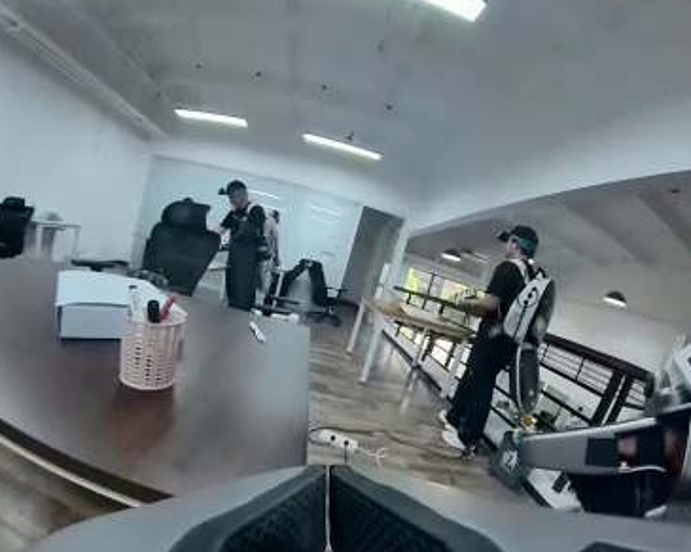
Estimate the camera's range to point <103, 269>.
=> 125.9 centimetres.
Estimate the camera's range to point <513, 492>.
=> 139.8 centimetres.
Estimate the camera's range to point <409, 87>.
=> 402.2 centimetres.
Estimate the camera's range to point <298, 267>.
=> 541.1 centimetres.
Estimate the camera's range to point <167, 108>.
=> 474.8 centimetres.
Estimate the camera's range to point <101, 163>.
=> 386.7 centimetres.
